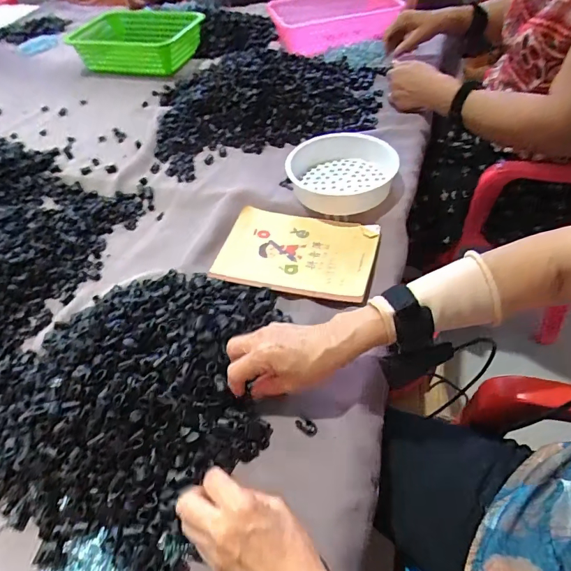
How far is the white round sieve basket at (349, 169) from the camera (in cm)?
65.4
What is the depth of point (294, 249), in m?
0.582
